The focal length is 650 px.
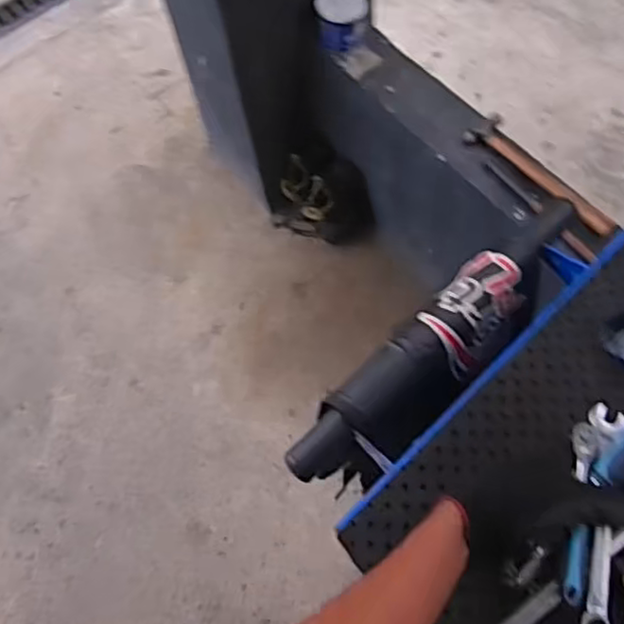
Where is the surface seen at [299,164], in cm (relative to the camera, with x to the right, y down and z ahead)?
(-3.3, -38.9, 168.2)

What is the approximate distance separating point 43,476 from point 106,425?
0.178m

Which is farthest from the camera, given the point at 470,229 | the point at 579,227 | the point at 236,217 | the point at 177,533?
the point at 236,217

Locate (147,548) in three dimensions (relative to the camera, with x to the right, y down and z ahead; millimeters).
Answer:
(-365, 521, 1563)

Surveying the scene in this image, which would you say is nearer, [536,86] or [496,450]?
[496,450]

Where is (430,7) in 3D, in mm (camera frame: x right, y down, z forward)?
(419, -1074, 2171)

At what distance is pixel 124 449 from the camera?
1.648 meters

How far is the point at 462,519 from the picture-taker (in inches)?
19.73

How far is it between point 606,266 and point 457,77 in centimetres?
158.1

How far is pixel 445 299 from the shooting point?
27.87 inches

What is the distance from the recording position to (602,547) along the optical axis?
537mm

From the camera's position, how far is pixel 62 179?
81.70 inches

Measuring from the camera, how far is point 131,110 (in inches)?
84.90

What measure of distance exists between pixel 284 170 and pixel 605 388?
48.29 inches

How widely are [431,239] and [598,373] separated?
3.064ft

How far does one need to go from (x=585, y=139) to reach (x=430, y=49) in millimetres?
592

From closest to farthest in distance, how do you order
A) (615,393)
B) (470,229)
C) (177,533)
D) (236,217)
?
(615,393), (470,229), (177,533), (236,217)

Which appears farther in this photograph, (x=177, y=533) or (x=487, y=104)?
(x=487, y=104)

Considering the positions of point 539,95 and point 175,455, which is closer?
point 175,455

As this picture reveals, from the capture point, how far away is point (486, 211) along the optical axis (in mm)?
1247

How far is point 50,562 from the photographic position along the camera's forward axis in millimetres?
1564

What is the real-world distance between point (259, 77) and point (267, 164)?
10.98 inches

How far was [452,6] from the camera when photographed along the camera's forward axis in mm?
2172
